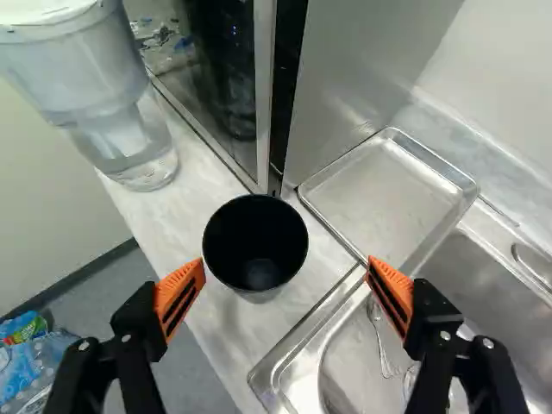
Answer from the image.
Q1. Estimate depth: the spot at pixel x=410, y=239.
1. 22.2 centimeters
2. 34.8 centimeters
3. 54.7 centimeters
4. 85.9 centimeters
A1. 2.

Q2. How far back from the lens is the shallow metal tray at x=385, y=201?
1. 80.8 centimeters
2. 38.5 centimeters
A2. 2.

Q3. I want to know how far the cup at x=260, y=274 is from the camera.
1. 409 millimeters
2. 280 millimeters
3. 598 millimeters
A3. 2.

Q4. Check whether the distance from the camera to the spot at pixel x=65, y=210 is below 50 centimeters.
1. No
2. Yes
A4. 1.

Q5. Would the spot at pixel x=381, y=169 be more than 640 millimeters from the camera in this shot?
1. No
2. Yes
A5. 1.

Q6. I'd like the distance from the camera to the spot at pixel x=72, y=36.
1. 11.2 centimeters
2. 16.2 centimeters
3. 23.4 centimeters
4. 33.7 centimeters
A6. 2.

